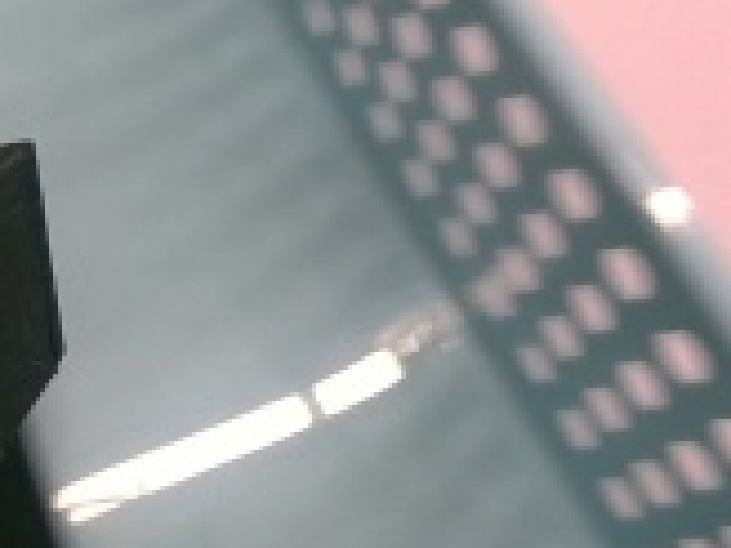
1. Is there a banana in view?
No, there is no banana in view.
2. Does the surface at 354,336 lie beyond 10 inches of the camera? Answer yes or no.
No.
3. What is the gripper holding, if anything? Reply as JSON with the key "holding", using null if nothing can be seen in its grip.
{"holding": null}
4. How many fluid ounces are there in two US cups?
16 fluid ounces
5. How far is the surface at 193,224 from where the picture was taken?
Approx. 8.5 inches.
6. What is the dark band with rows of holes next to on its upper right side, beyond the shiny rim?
It is next to a plain pink surface.
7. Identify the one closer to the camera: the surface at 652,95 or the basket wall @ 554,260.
The basket wall @ 554,260.
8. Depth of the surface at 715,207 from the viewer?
Approx. 9.2 inches.
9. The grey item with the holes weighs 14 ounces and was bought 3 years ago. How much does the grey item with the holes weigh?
14 ounces
